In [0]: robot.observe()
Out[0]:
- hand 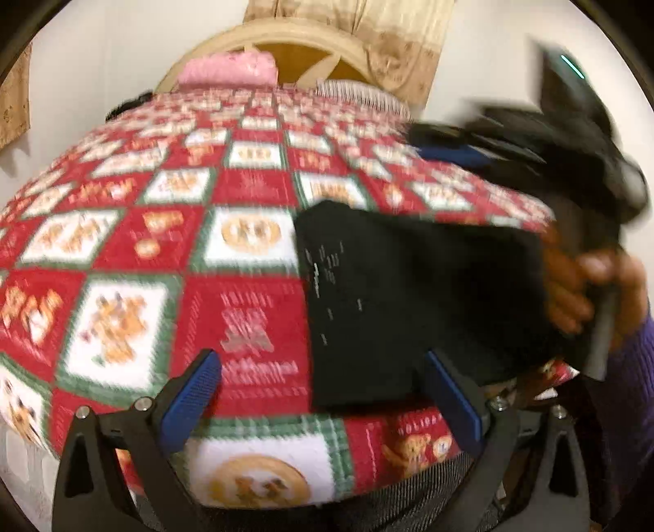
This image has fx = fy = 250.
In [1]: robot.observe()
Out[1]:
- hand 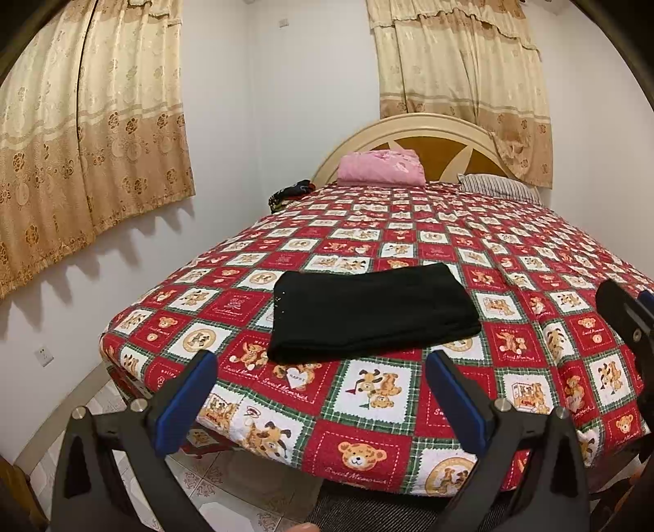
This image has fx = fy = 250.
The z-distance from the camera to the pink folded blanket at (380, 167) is 132 centimetres.
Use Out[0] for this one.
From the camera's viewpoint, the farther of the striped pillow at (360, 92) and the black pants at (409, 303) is the striped pillow.
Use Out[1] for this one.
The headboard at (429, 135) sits 137 centimetres from the camera.
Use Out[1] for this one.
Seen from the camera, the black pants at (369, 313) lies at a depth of 31 centimetres.
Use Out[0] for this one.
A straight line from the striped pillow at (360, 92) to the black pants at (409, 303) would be 145 centimetres long.
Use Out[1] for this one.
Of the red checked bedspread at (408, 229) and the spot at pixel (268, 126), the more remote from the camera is the spot at pixel (268, 126).
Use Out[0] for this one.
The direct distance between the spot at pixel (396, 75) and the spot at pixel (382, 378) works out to 181 centimetres.
